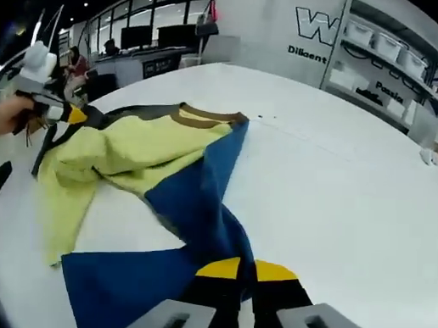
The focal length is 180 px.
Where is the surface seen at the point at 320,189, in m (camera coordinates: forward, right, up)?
(0.206, 0.132, -0.032)

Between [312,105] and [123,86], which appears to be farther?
[123,86]

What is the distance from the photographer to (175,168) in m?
0.21

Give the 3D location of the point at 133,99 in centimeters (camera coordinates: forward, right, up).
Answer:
(41.0, -22.7, 17.0)

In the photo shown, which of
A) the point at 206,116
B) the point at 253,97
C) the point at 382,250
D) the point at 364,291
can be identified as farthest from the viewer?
the point at 253,97

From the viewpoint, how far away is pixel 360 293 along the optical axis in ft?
0.32

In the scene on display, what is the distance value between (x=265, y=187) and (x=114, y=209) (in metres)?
0.17

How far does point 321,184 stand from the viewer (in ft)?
0.70

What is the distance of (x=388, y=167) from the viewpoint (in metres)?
0.27

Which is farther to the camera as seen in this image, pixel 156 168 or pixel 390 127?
pixel 390 127

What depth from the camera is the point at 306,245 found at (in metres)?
0.15

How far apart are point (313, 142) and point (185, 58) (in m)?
2.12

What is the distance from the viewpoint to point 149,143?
235 mm

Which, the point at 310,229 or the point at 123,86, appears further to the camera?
the point at 123,86

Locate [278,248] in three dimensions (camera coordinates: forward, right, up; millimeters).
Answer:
(144, 53, -78)

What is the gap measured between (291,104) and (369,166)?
26.8 cm

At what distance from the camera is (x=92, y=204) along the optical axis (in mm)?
163

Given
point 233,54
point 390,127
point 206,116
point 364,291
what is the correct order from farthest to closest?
point 233,54
point 390,127
point 206,116
point 364,291

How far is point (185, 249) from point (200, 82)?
20.50 inches

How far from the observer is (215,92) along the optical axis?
45.6 centimetres

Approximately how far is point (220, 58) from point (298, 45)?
1.05 meters

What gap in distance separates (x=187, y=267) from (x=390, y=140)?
68.2 centimetres

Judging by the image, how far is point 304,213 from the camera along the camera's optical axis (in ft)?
0.58
